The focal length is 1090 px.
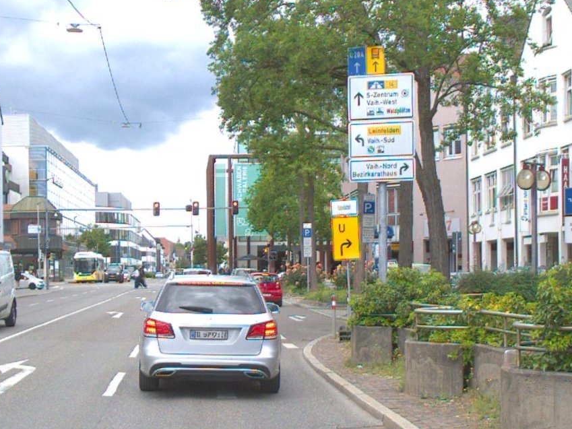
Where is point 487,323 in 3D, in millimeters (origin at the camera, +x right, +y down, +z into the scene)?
(2327, 1208, 12693)

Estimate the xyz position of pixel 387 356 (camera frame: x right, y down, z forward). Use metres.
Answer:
(1.58, 2.11, 16.91)

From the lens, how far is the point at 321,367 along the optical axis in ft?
56.5

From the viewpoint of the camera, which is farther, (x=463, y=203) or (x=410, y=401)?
(x=463, y=203)

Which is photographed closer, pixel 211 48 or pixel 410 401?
pixel 410 401

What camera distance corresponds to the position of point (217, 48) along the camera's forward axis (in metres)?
31.8

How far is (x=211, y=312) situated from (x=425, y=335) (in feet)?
8.61

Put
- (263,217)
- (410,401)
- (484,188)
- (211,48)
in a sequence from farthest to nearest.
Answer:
(263,217)
(484,188)
(211,48)
(410,401)

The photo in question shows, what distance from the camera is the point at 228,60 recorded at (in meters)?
28.3

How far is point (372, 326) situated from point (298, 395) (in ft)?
12.1

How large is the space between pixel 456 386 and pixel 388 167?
502 inches

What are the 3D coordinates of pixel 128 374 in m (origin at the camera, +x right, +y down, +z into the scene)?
(-2.33, 2.26, 15.91)

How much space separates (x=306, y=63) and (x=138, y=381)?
13857 mm

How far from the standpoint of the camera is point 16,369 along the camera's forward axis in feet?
53.5

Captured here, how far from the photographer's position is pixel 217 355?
12895 millimetres

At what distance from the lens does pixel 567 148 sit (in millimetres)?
53127

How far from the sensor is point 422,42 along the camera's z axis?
3062 cm

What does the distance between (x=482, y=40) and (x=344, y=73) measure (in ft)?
12.4

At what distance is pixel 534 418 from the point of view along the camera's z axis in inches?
347

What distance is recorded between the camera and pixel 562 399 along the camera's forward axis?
8.65 metres

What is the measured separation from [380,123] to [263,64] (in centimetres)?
458

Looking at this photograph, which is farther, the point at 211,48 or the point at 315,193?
the point at 315,193

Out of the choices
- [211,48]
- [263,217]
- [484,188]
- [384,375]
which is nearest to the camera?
[384,375]
